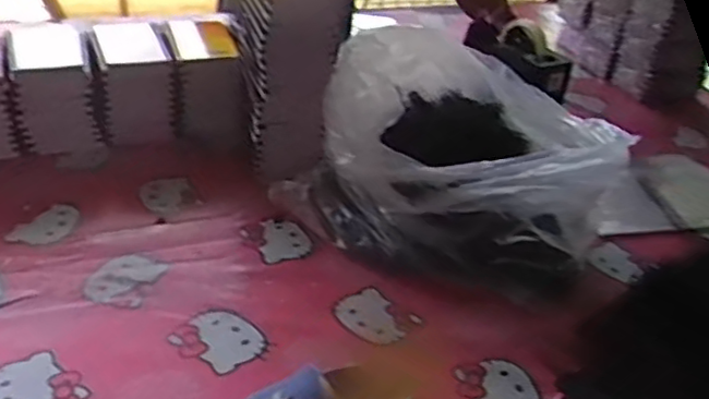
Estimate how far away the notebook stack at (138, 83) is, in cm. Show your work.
Edge pixels: (127, 22), (148, 142)
Real size ~ 16.6 cm
Apparent size = sqrt((148 - 127)**2 + (142 - 22)**2) = 122 px
Focal length ~ 710 px
Depth = focal length * real size / apparent size = 710 * 16.6 / 122 = 96.6 cm
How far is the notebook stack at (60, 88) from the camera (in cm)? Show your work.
Edge pixels: (38, 24), (60, 152)
Real size ~ 17.0 cm
Apparent size = sqrt((60 - 38)**2 + (152 - 24)**2) = 130 px
Depth = focal length * real size / apparent size = 710 * 17.0 / 130 = 92.8 cm
